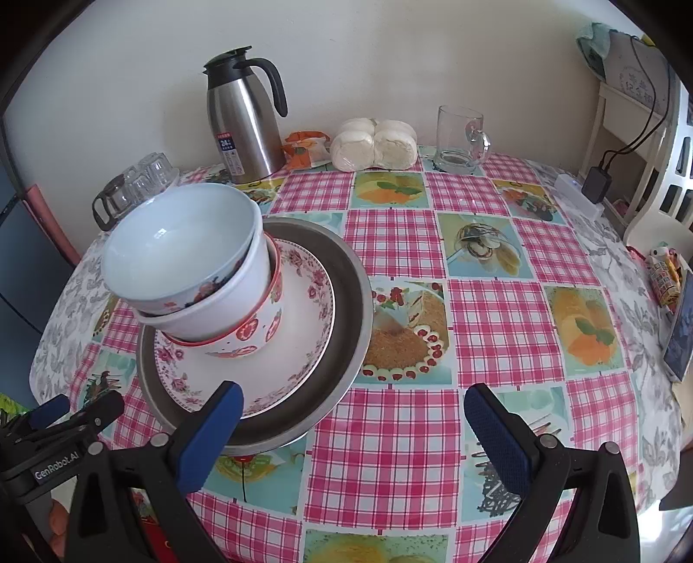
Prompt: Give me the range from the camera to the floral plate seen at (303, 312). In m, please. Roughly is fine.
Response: 0.24 m

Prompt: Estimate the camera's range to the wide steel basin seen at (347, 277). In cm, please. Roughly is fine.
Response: 22 cm

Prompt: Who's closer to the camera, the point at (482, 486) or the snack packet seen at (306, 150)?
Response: the point at (482, 486)

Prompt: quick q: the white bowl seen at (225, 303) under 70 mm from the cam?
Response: no

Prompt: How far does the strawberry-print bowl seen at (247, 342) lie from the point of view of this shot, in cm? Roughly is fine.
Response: 18 cm

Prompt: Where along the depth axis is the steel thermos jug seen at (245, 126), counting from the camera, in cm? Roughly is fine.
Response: 37 cm

